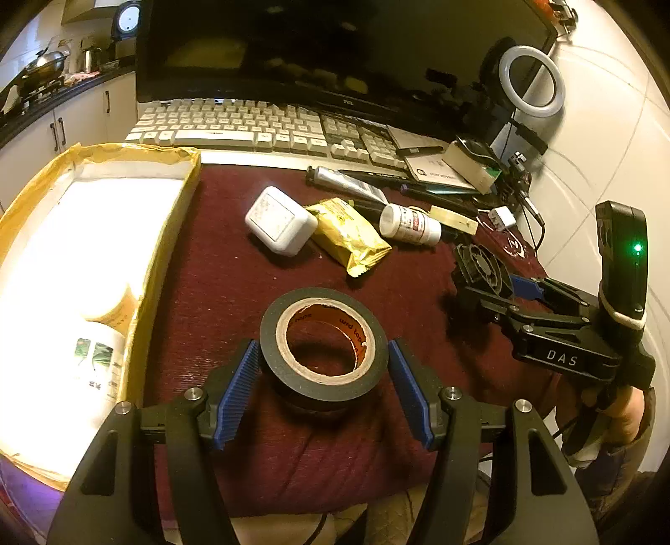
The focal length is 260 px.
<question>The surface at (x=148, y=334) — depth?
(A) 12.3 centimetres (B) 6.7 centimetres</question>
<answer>A</answer>
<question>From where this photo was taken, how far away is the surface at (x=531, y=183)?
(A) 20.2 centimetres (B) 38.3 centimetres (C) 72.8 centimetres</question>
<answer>B</answer>
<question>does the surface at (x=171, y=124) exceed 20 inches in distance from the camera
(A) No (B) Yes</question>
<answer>A</answer>
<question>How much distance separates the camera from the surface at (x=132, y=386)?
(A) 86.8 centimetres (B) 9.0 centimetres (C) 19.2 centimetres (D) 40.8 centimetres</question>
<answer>B</answer>
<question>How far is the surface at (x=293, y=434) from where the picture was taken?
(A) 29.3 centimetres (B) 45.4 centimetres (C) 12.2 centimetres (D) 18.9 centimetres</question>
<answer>C</answer>
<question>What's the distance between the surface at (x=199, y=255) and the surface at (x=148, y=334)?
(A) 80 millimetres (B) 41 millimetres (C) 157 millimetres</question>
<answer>A</answer>
